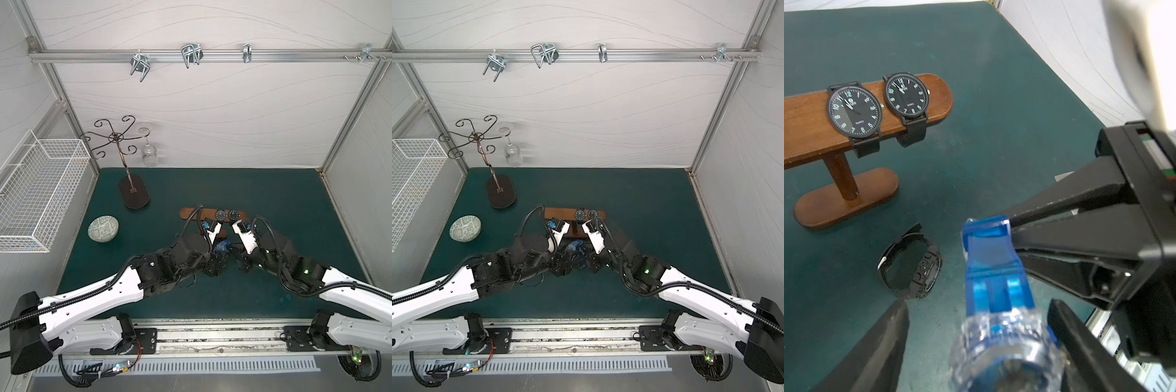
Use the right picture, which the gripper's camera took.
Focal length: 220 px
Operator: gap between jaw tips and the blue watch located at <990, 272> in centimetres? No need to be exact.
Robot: around 3 centimeters
